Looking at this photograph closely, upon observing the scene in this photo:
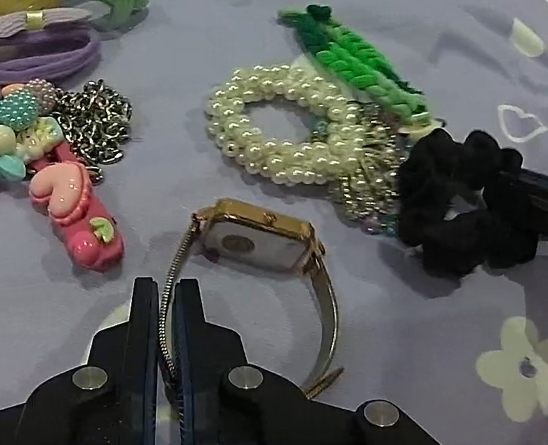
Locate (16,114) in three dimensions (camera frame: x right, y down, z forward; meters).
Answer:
(-0.083, -0.035, 0.122)

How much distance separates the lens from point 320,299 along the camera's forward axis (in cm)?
14.5

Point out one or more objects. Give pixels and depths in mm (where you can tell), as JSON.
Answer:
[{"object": "pink heart clip", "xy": [77, 210], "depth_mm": 119}, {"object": "silver chain", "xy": [98, 125]}, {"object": "pearl bracelet", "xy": [272, 133]}, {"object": "green braided band", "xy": [354, 58]}, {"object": "gold watch", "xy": [258, 243], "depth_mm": 136}]

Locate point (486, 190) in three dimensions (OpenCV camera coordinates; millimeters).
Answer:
(94, -12, 177)

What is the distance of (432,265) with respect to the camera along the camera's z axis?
0.159 m

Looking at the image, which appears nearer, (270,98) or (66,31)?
(66,31)

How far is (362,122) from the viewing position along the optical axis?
0.588ft

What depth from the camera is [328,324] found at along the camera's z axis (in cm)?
14.2

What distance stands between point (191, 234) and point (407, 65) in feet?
0.542

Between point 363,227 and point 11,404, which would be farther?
point 363,227

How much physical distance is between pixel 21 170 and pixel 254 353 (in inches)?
3.62

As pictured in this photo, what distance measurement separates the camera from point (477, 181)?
0.577 feet

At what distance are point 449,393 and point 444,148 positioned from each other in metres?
0.087

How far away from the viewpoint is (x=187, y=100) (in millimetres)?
166

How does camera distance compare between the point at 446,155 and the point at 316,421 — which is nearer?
the point at 316,421

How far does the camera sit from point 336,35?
204mm

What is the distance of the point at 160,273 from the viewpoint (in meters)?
0.131
